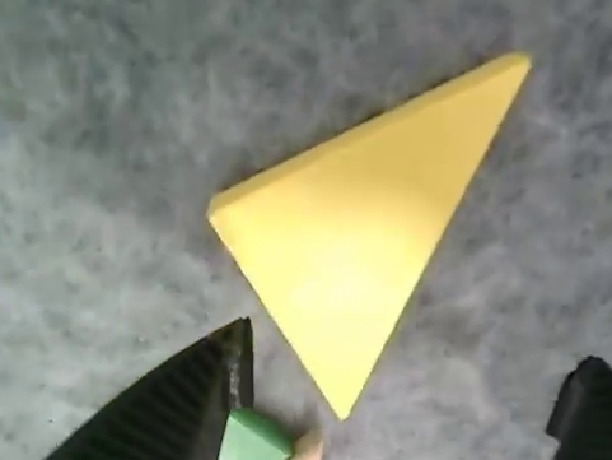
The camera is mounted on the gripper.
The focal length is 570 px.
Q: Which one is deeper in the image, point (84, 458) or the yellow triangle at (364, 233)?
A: yellow triangle at (364, 233)
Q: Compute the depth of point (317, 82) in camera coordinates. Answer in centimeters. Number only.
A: 11.8
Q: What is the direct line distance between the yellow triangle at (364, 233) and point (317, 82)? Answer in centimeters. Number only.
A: 3.3
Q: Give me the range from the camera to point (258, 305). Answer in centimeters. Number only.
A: 14.1
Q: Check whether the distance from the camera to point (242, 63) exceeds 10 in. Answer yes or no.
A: No
